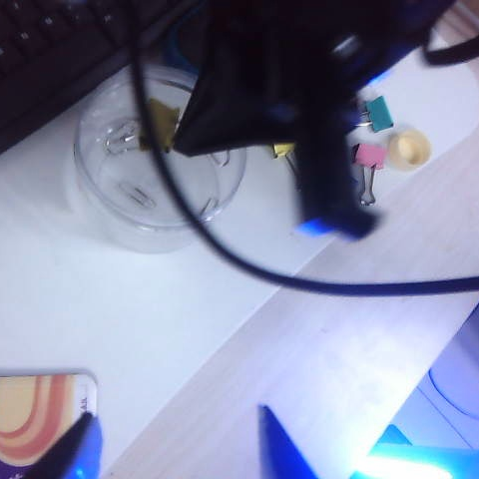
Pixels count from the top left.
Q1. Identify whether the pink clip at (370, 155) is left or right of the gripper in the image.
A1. right

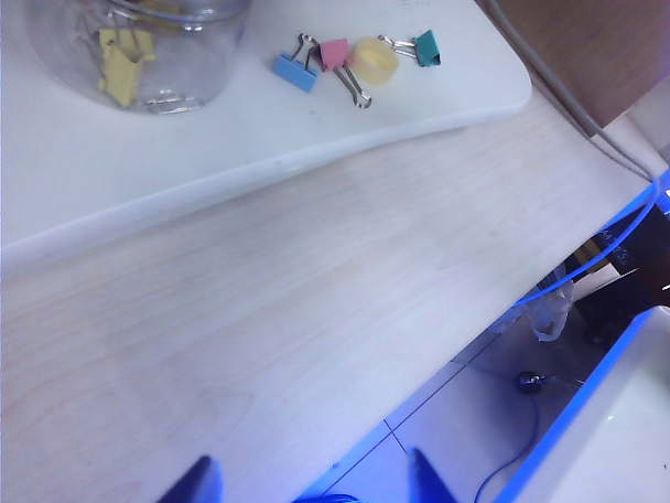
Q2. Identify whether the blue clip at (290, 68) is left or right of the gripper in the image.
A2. left

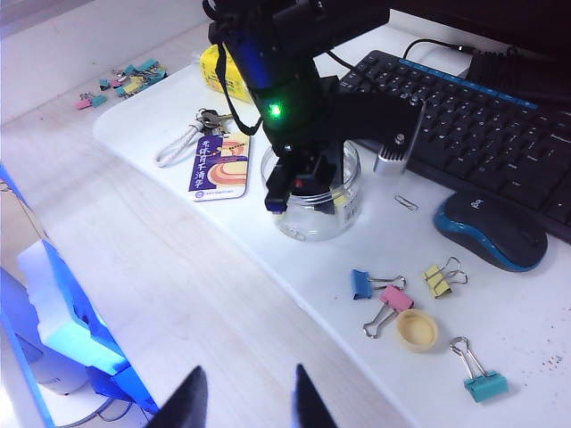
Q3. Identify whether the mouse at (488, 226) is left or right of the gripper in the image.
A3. right

